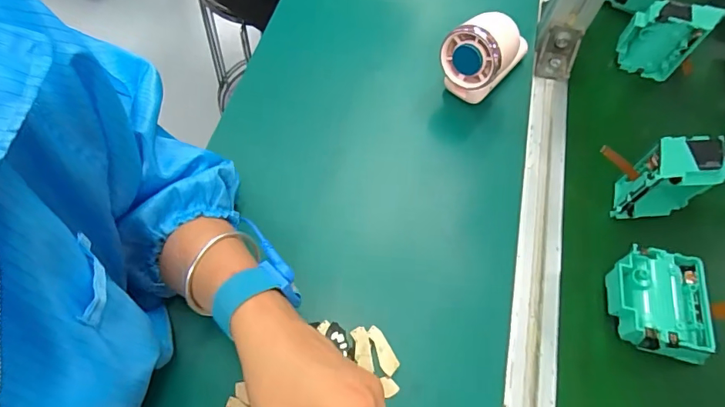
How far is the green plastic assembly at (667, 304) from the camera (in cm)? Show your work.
Edge pixels: (660, 249), (660, 355)
Physical size ≈ 8.4 cm
Size in pixels = 355 - 249 = 106 px
Focal length ≈ 460 px
Depth = focal length · physical size / size in pixels = 460 · 8.4 / 106 = 36.5 cm
